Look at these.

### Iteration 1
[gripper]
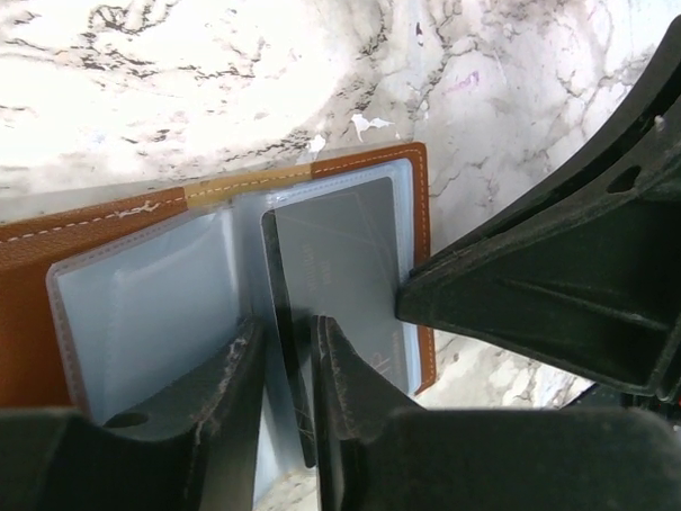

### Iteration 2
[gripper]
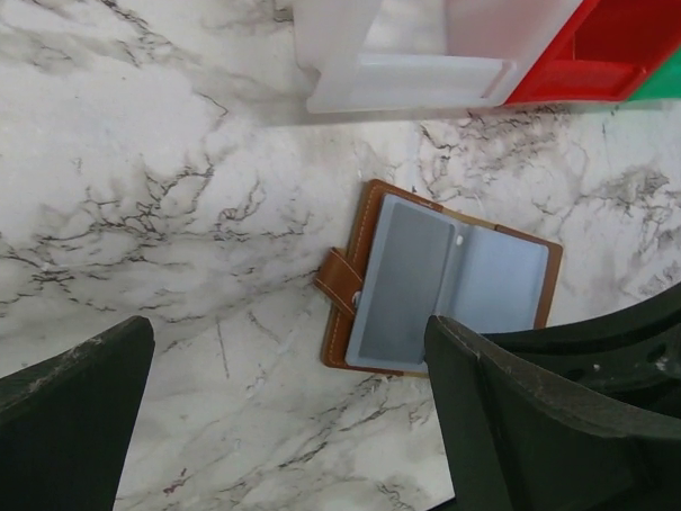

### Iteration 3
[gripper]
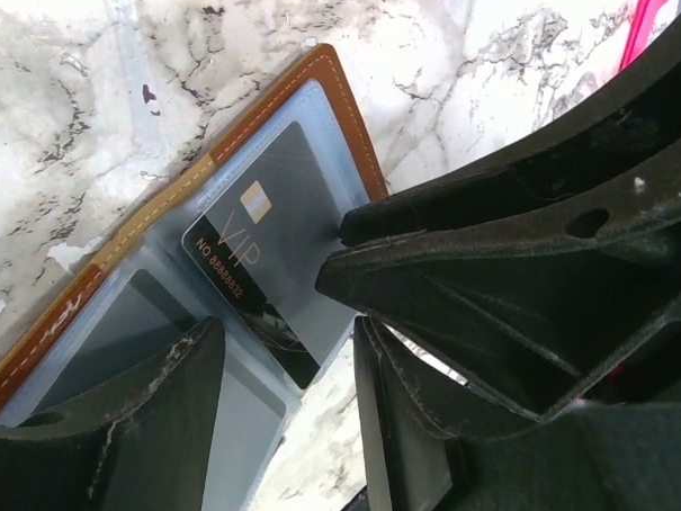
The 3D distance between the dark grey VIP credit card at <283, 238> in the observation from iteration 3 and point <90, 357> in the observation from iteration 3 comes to 6.8 cm.
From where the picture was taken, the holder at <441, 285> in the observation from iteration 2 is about 29.1 cm away.
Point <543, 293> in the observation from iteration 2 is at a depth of 33.0 cm.
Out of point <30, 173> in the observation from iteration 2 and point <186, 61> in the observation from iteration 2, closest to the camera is point <30, 173> in the observation from iteration 2.
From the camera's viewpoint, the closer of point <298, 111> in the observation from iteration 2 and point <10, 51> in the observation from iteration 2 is point <10, 51> in the observation from iteration 2.
